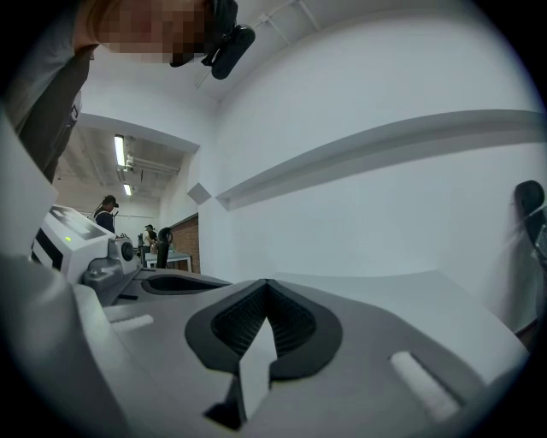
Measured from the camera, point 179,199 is 221.5 centimeters away.
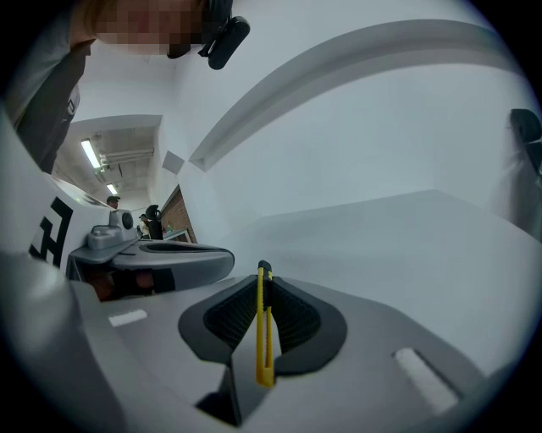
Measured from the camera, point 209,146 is 93.7 centimeters away.
